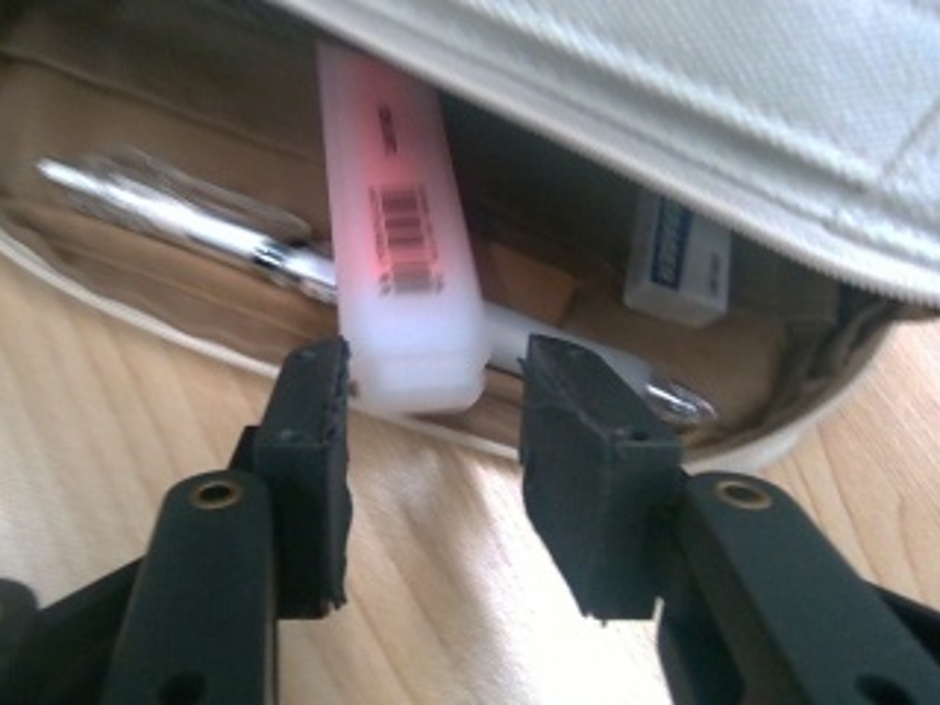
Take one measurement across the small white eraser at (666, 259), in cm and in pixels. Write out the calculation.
Actual size ≈ 2.0 cm
Edges: (630, 253), (728, 269)
Size in the image = √((728 − 630)² + (269 − 253)²) = 99 px
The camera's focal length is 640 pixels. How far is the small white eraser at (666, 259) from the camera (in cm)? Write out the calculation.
Depth = focal length × actual size / size in the image = 640 × 2.0 / 99 = 12.9 cm
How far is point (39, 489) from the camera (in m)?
0.127
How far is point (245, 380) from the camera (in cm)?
13.8
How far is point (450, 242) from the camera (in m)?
0.097
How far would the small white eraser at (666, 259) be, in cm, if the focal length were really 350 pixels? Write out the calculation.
Depth = focal length × actual size / size in the image = 350 × 2.0 / 99 = 7.1 cm
